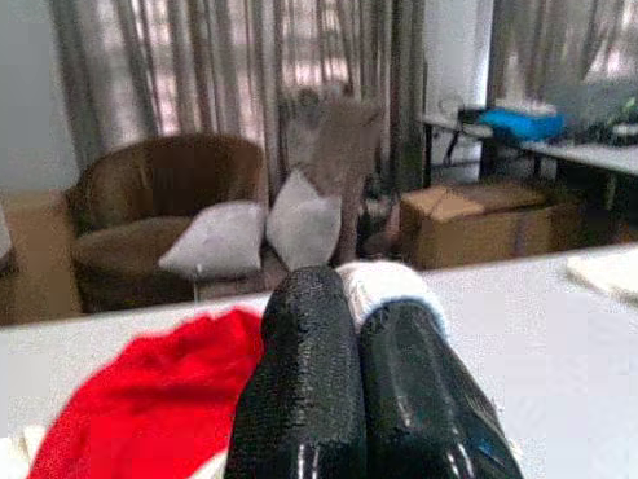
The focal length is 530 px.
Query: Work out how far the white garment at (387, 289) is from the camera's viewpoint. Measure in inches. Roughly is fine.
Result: 3 inches, roughly.
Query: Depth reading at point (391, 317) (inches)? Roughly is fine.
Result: Close to 3 inches.
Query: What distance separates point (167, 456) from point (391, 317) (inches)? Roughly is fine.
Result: 12 inches
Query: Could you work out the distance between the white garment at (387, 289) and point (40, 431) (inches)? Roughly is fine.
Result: Roughly 16 inches in a straight line.
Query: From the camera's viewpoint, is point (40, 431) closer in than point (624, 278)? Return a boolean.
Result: true
